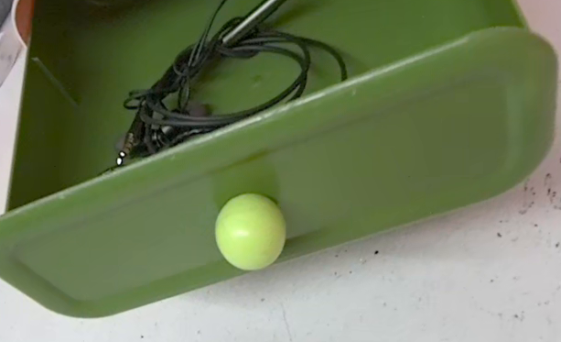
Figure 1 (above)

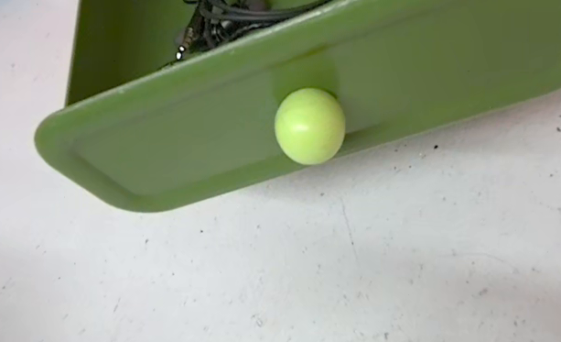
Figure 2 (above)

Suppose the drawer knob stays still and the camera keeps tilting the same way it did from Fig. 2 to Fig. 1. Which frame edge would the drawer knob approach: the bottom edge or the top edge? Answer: The bottom edge.
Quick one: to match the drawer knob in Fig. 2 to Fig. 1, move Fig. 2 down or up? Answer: Down.
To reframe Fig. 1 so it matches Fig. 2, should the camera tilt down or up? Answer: Down.
